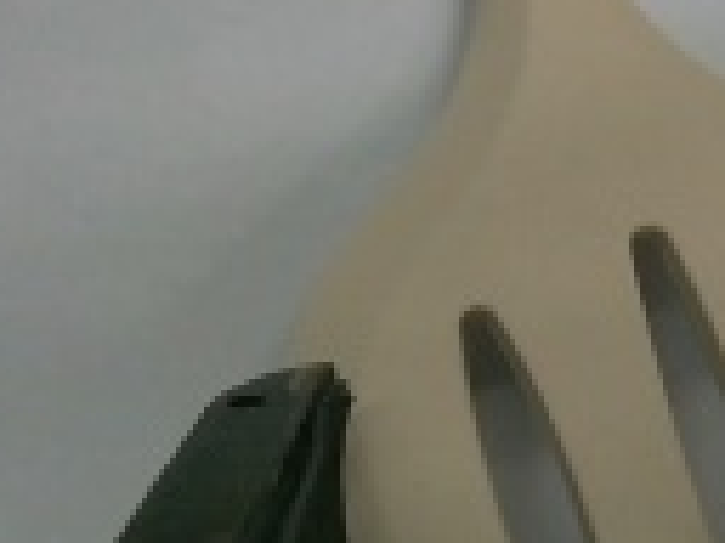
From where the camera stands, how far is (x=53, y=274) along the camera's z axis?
5.03 inches

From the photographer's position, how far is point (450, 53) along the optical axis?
0.140m

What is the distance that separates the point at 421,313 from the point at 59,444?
0.039m

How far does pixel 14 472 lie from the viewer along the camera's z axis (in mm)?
122

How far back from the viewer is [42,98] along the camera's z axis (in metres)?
0.132

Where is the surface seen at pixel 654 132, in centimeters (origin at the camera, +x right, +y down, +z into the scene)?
(3.0, -1.4, 12.5)

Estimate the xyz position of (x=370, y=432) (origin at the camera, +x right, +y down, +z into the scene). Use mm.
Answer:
(1, 14, 104)

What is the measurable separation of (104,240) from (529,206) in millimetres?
43

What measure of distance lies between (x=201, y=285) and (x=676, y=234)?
4.9 centimetres

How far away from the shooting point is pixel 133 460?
124mm

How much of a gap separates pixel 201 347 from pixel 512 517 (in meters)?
0.036

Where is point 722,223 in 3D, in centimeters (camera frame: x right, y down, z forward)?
(3.6, -0.5, 12.1)

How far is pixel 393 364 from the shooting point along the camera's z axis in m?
0.107

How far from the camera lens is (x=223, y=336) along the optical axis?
0.423 ft

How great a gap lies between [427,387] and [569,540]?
2.6 cm

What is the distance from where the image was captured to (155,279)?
129mm

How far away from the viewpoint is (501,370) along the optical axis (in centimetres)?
12.4
